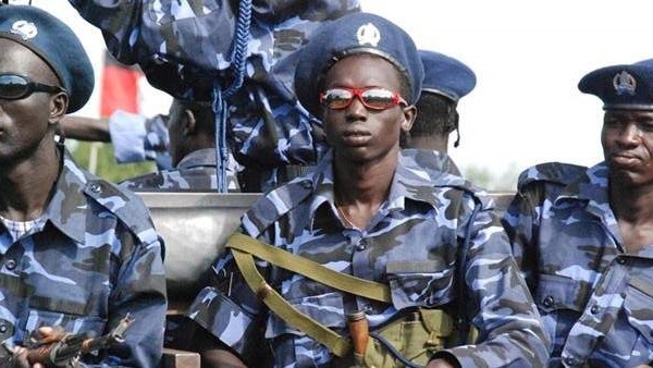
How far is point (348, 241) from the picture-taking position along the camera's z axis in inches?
244

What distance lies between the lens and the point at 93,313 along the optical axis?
5.98 metres

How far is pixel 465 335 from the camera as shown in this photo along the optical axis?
20.0 feet

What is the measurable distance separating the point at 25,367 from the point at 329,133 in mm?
1285

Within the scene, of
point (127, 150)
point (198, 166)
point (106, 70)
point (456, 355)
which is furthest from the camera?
point (106, 70)

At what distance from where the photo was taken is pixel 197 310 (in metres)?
6.18

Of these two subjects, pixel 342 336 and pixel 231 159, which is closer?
pixel 342 336

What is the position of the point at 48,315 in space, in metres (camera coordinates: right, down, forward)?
(-0.86, 0.41, 5.96)

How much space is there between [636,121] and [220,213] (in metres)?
1.48

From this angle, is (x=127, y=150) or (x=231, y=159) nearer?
(x=231, y=159)

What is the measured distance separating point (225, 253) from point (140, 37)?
1.15 meters

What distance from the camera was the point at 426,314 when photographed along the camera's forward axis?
606cm

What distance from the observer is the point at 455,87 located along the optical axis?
8.05m

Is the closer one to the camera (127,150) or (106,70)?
(127,150)

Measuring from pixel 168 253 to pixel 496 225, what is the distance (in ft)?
3.63

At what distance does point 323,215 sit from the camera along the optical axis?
626 cm

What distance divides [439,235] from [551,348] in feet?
2.19

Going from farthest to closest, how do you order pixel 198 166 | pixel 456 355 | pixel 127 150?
pixel 127 150
pixel 198 166
pixel 456 355

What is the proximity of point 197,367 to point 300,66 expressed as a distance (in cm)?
117

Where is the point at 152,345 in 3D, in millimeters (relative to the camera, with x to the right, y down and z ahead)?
(-531, 494, 5879)

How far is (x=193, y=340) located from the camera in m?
6.22

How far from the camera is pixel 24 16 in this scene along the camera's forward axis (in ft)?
20.1

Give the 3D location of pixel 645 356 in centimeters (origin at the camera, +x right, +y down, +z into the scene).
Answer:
(106, 57, 639)
